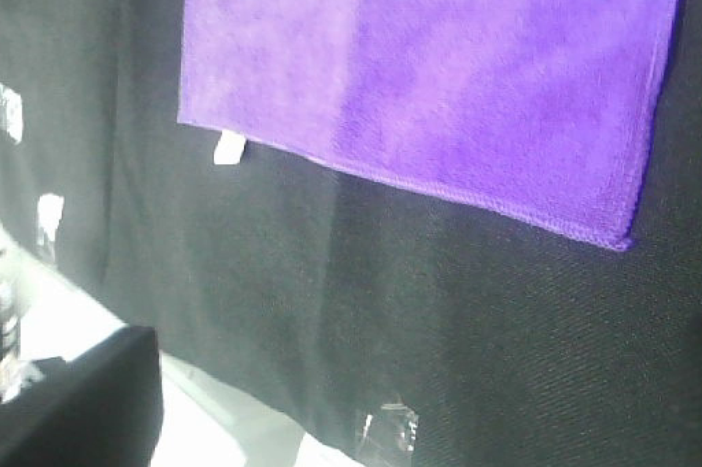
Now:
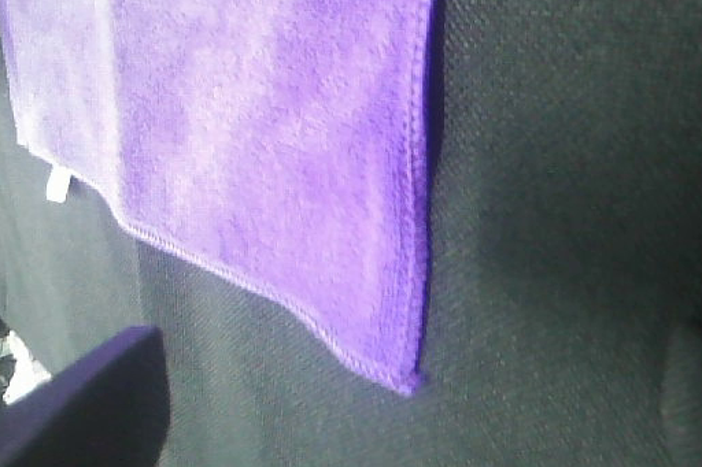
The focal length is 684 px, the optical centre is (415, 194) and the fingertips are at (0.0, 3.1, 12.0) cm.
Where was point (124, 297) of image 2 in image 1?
[287, 243]
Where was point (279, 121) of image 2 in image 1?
[522, 65]
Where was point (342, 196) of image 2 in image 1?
[576, 113]
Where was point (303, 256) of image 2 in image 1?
[522, 168]
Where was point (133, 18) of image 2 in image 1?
[380, 1]
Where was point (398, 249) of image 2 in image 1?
[629, 143]
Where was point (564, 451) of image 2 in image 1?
out of view
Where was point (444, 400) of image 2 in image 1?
[652, 255]
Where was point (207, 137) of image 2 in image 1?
[438, 86]
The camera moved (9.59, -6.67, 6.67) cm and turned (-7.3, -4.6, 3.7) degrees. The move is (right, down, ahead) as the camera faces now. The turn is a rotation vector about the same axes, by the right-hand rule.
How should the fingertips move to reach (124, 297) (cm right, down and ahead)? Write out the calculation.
Same point in image 1: (287, 243)
Lens distortion: small
With the camera's turn undone = (287, 243) rotated by (7.3, 4.6, -3.7) degrees = (344, 162)
Shift in x = 344 - 124 = 220 px
Pixels from centre = 344 - 415 = -71 px
Depth = (focal length * move right - pixels from centre * move ahead) / shift = (684 * 9.59 - (-71) * 6.67) / 220 = (6559.56 - (-473.57)) / 220 = 7033.13 / 220 = 32.0 cm
Right of the camera = (x - centre x) * depth / focal length = (124 - 415) * 32.0 / 684 = -13.6 cm
Down from the camera = (y - centre y) * depth / focal length = (297 - 194) * 32.0 / 684 = 4.8 cm
From the fingertips = (right, down, depth) - fingertips = (-13.6, 4.8, 32.0) - (0.0, 3.1, 12.0) = (-13.6, 1.7, 20.0) cm
Between the fingers? no
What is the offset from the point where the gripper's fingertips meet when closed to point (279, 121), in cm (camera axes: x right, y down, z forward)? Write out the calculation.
Same point in image 1: (522, 65)
Lens distortion: small
With the camera's turn undone = (522, 65) rotated by (7.3, 4.6, -3.7) degrees = (572, -40)
Shift in x = 572 - 279 = 293 px
Pixels from centre = 572 - 415 = 157 px
Depth = (focal length * move right - pixels from centre * move ahead) / shift = (684 * 9.59 - 157 * 6.67) / 293 = (6559.56 - 1047.19) / 293 = 5512.37 / 293 = 18.8 cm
Right of the camera = (x - centre x) * depth / focal length = (279 - 415) * 18.8 / 684 = -3.7 cm
Down from the camera = (y - centre y) * depth / focal length = (121 - 194) * 18.8 / 684 = -2.0 cm
From the fingertips = (right, down, depth) - fingertips = (-3.7, -2.0, 18.8) - (0.0, 3.1, 12.0) = (-3.7, -5.1, 6.8) cm
Between the fingers? no
